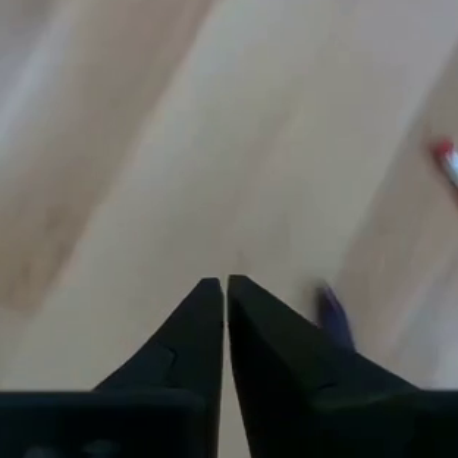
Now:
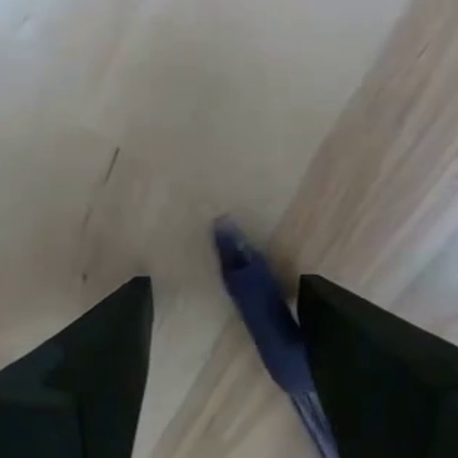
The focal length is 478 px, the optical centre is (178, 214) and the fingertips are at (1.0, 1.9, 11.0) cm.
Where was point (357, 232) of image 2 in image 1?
[370, 302]
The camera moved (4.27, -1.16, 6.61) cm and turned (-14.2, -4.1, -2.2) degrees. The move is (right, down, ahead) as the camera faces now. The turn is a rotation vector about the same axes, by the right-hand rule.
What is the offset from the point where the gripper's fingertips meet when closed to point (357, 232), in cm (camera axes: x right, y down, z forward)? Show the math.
In image 1: (370, 302)
Lens distortion: small
With the camera's turn undone = (370, 302) rotated by (14.2, 4.1, 2.2) degrees = (406, 191)
Shift in x = 406 - 357 = 49 px
Pixels from centre = 406 - 178 = 228 px
Depth = (focal length * move right - pixels from centre * move ahead) / shift = (478 * 4.27 - 228 * 6.61) / 49 = (2041.06 - 1507.08) / 49 = 533.98 / 49 = 10.9 cm
Right of the camera = (x - centre x) * depth / focal length = (357 - 178) * 10.9 / 478 = 4.1 cm
Down from the camera = (y - centre y) * depth / focal length = (232 - 214) * 10.9 / 478 = 0.4 cm
Offset = (right, down, depth) - fingertips = (4.1, 0.4, 10.9) - (1.0, 1.9, 11.0) = (3.1, -1.5, -0.1) cm
If I closed now, would that point be between the fingertips? maybe
